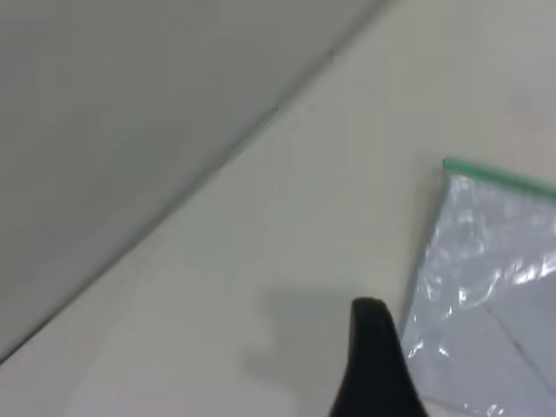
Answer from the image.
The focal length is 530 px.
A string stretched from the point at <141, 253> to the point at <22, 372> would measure 18cm.
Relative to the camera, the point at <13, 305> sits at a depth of 52cm.
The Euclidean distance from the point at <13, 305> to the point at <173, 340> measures 16cm.
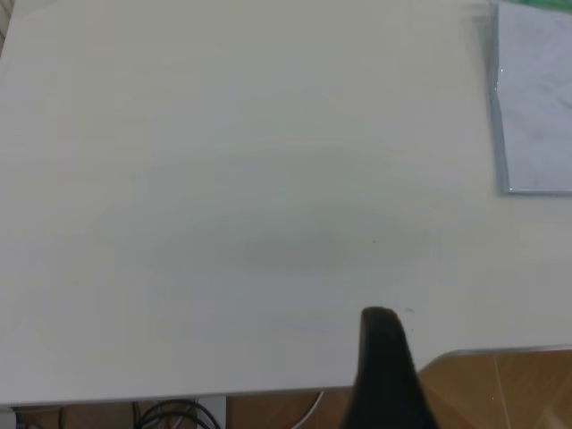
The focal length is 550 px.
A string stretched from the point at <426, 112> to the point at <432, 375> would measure 91cm.
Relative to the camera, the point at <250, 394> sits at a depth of 45cm.
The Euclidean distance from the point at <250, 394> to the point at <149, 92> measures 33cm.
